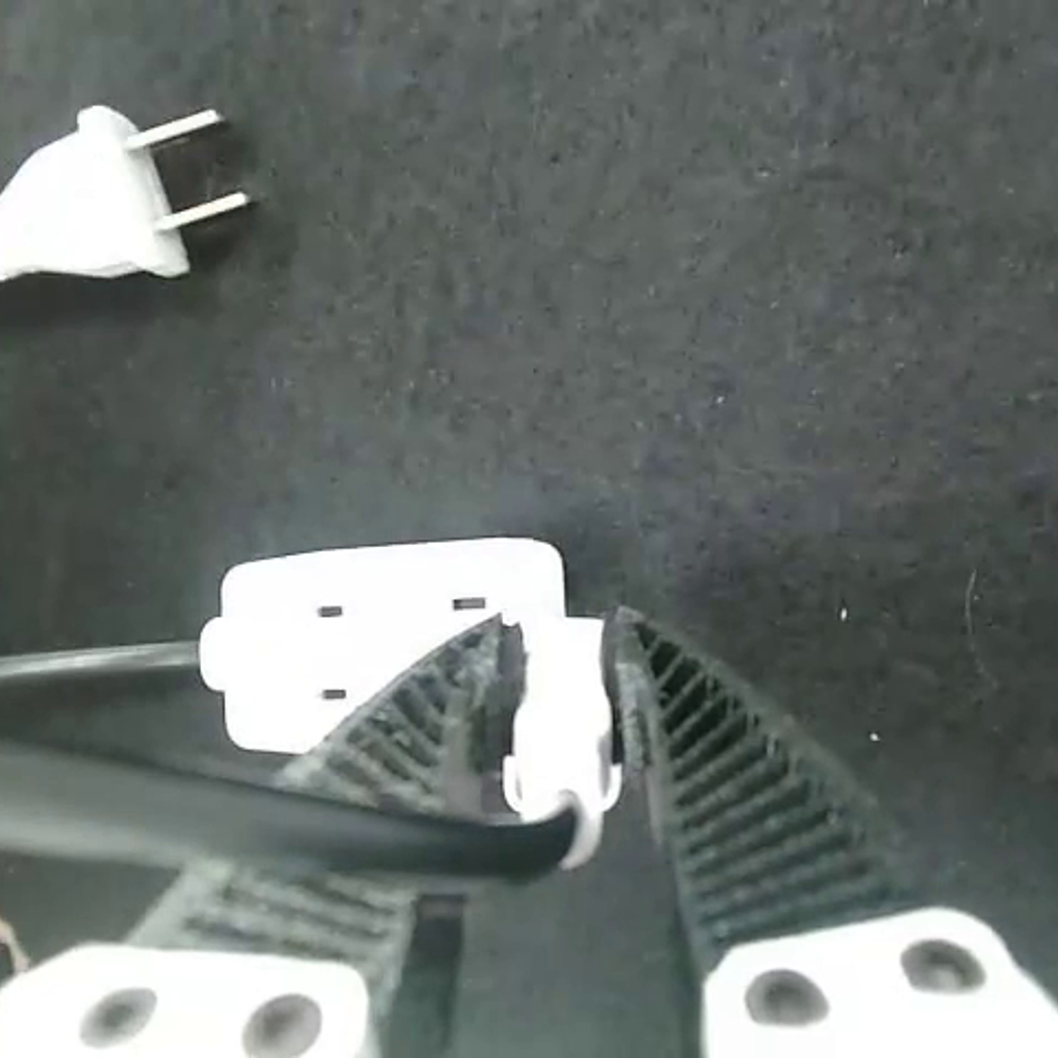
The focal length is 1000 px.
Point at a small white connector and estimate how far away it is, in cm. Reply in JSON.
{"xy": [82, 210], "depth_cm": 15.0}
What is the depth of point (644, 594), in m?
0.155
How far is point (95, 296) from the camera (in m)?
0.163
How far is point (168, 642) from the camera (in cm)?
16.7
